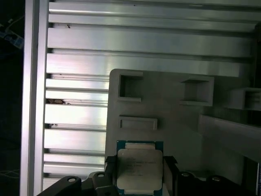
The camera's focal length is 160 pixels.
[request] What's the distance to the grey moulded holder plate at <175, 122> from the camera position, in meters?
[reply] 0.247 m
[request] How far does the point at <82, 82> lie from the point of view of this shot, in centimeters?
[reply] 25.2 cm
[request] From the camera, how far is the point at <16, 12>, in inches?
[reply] 40.8 in
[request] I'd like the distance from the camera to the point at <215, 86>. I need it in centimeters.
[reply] 24.5 cm
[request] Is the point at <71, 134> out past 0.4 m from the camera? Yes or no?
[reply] no
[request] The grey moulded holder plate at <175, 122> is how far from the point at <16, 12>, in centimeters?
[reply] 128.1 cm
